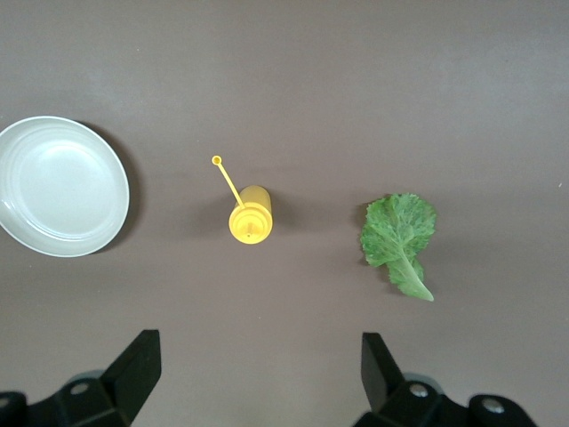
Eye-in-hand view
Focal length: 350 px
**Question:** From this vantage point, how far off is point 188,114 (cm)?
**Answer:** Somewhere near 48.6 cm.

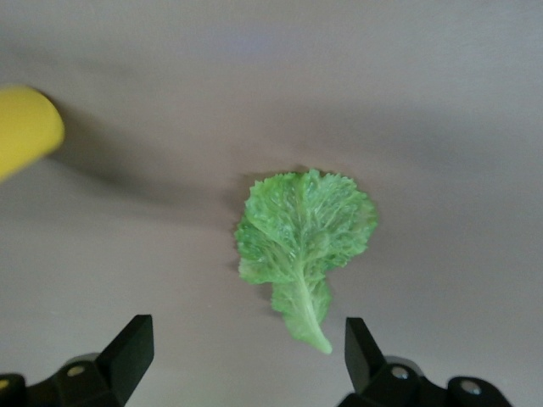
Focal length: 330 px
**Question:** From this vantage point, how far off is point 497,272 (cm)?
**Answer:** Somewhere near 31.5 cm.

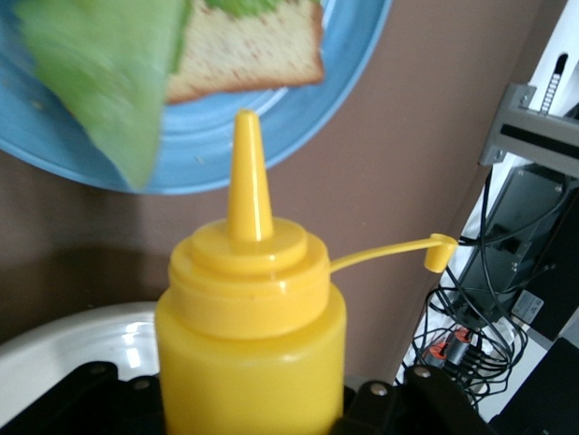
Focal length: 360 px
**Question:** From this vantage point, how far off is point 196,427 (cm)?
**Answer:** Somewhere near 8.1 cm.

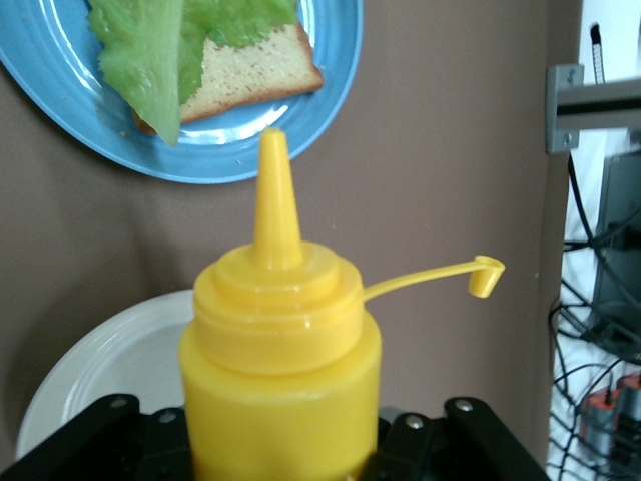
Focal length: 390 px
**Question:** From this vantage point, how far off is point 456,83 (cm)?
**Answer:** Somewhere near 32.5 cm.

